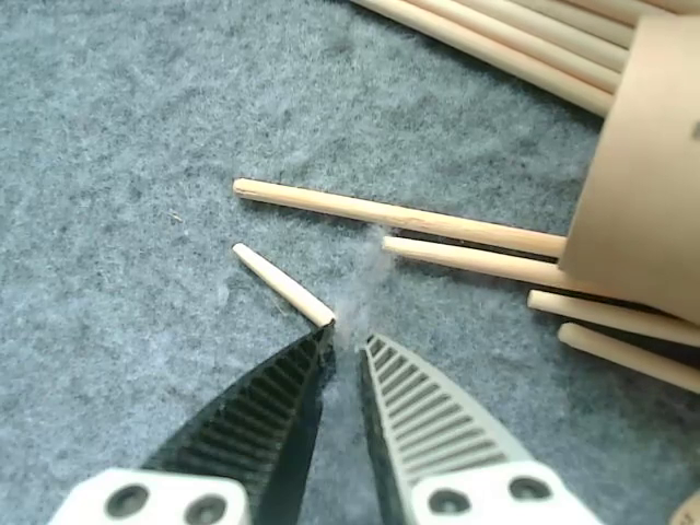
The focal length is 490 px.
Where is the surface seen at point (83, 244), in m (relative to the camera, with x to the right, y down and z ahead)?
(-0.086, -0.006, 0.160)

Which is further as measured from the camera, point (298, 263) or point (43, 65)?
point (43, 65)

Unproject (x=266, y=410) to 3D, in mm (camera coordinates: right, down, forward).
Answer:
(-16, 28, 94)

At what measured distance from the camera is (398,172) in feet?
0.471

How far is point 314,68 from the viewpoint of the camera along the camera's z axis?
15.2cm

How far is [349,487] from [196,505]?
7.8 centimetres

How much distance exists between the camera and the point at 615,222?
88 mm

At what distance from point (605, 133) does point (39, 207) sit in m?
0.167

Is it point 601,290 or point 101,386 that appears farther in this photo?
point 101,386

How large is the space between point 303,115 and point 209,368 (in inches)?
3.20

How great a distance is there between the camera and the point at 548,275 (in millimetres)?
129

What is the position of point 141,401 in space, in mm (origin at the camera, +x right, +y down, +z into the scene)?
(-63, 42, 151)

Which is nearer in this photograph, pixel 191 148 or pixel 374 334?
pixel 374 334

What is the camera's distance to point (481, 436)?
0.268 feet

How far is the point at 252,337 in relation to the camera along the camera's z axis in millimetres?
146

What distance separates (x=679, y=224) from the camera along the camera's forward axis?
82mm

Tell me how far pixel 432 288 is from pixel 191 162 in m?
0.084

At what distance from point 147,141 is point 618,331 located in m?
0.149

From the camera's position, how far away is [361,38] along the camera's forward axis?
0.150m

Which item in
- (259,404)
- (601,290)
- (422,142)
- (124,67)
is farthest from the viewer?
(124,67)

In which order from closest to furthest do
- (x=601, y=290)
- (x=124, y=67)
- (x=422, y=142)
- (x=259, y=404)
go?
1. (x=259, y=404)
2. (x=601, y=290)
3. (x=422, y=142)
4. (x=124, y=67)

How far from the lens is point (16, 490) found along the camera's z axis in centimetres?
15.6

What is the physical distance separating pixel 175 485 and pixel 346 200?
0.090m
